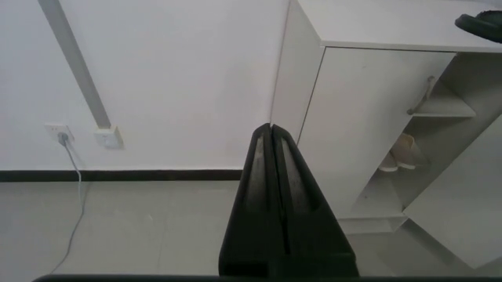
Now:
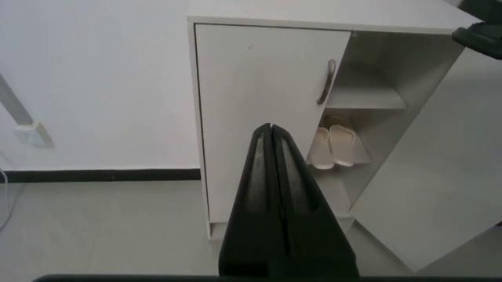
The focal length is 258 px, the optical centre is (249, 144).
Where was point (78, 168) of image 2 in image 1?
[142, 168]
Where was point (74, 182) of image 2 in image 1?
[136, 182]
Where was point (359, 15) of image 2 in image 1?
[460, 37]
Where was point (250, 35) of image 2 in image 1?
[371, 57]
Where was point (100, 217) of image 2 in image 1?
[164, 214]
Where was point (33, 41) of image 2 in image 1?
[130, 53]
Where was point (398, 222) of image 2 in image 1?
[458, 221]
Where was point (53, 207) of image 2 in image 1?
[120, 204]
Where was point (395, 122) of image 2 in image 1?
[461, 129]
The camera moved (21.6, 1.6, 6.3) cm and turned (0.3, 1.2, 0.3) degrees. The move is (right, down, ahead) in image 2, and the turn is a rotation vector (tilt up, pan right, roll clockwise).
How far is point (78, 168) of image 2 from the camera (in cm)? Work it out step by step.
Match in image 1: (142, 168)
Lens distortion: small
Corrected for the turn = (142, 168) rotated by (-0.3, -1.2, -0.3) degrees = (136, 170)
Shift in x = 136 - 78 = 58 px
Pixels from centre = 136 - 249 = -113 px
Depth = (focal length × move right - pixels from centre × move ahead) / shift = (258 × 21.6 - (-113) × 6.3) / 58 = (5572.8 - (-711.9)) / 58 = 6284.7 / 58 = 108.4 cm
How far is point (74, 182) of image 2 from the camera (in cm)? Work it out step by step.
Match in image 1: (136, 182)
Lens distortion: small
Corrected for the turn = (136, 182) rotated by (-0.3, -1.2, -0.3) degrees = (130, 184)
Shift in x = 130 - 74 = 56 px
Pixels from centre = 130 - 249 = -119 px
Depth = (focal length × move right - pixels from centre × move ahead) / shift = (258 × 21.6 - (-119) × 6.3) / 56 = (5572.8 - (-749.7)) / 56 = 6322.5 / 56 = 112.9 cm
